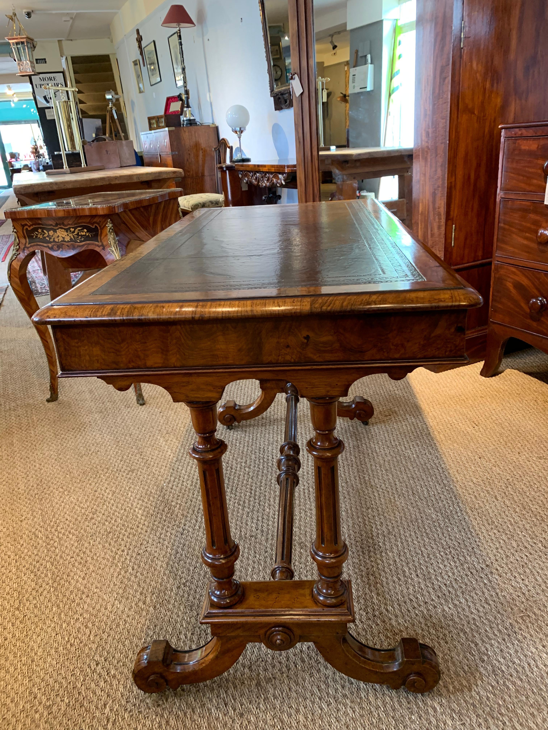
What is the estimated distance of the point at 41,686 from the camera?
39.2 inches

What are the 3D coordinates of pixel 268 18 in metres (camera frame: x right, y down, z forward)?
(-0.04, -2.36, 3.53)

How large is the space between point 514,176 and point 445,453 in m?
1.00

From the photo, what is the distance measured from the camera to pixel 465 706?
92 cm

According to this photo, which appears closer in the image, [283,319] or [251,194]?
[283,319]

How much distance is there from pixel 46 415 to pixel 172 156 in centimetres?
393

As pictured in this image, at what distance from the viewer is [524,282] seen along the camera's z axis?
1.86 meters

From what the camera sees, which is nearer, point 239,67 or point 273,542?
point 273,542

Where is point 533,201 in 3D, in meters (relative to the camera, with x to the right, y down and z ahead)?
(0.88, -0.56, 1.76)

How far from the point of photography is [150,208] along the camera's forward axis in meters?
2.10

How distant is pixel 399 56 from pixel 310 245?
1.59 metres

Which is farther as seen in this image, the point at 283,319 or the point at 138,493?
the point at 138,493

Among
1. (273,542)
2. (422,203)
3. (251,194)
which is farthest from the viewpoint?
(251,194)

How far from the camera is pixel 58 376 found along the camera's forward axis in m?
0.75

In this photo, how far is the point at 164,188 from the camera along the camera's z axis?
120 inches

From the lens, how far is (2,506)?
156 cm

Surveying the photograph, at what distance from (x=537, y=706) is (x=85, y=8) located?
10164 mm

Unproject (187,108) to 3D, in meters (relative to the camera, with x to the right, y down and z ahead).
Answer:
(-0.93, -2.76, 5.58)

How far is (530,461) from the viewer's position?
5.23ft

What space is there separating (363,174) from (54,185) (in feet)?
5.47

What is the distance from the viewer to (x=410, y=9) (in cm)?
207

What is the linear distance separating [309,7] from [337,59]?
443mm

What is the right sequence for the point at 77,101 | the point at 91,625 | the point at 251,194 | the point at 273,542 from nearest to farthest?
the point at 91,625 < the point at 273,542 < the point at 251,194 < the point at 77,101
